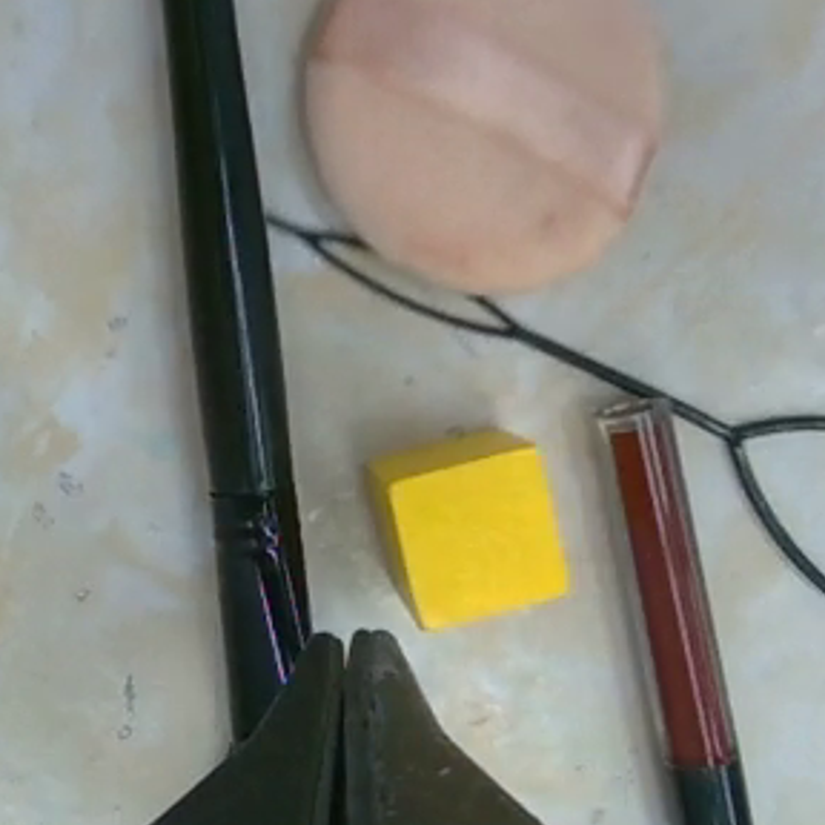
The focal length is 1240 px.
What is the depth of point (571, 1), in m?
0.20
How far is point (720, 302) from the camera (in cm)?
21.8
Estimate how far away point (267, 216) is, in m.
0.21
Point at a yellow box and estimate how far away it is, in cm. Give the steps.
Location: (459, 488)
Opposite edges: (389, 549), (552, 505)
Apparent size = √((552 - 389)² + (549 - 505)²) = 169 px
True size ≈ 2.7 cm
Distance = focal length · true size / apparent size = 1240 · 2.7 / 169 = 19.8 cm
